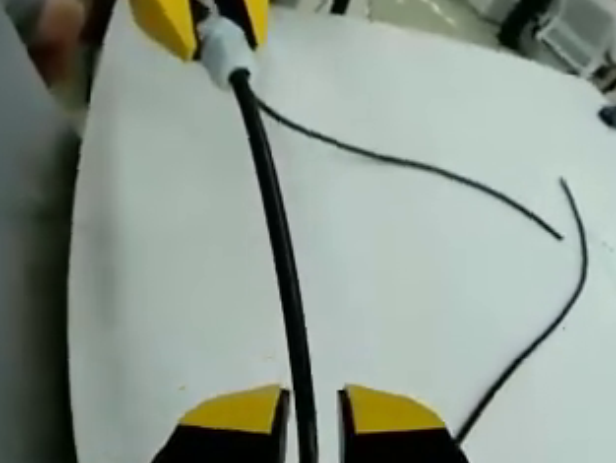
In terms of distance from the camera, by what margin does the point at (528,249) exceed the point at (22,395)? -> 8.4 in
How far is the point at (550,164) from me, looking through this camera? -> 21.6 in
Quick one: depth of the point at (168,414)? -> 9.0 in
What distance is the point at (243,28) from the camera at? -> 6.5 in
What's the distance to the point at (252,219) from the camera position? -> 13.3 in
